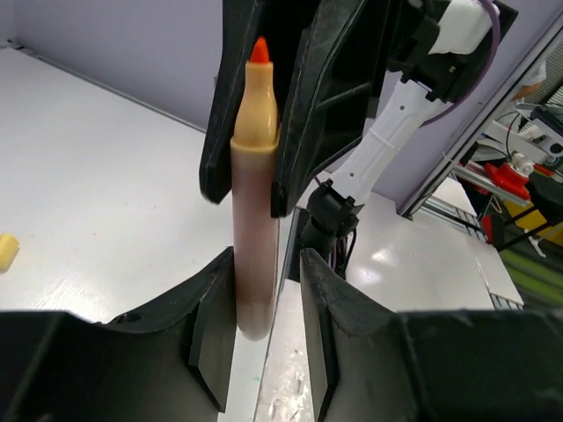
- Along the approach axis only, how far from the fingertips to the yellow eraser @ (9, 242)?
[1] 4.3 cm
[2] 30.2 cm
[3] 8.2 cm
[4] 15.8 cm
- [4]
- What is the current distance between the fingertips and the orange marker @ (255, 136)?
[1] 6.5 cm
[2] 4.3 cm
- [1]
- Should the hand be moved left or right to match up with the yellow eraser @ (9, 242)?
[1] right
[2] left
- [2]
